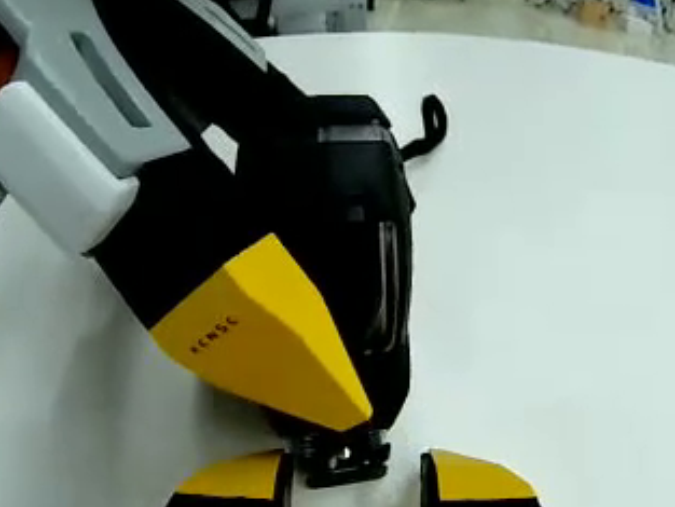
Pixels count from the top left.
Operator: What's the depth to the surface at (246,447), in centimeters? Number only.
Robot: 13.9
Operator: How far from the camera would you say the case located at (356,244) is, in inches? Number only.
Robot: 4.0
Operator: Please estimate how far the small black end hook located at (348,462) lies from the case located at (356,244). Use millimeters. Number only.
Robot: 66
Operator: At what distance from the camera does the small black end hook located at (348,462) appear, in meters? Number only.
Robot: 0.123
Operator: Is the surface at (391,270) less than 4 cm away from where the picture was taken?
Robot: No.
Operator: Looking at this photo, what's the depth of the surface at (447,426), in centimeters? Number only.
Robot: 14.0
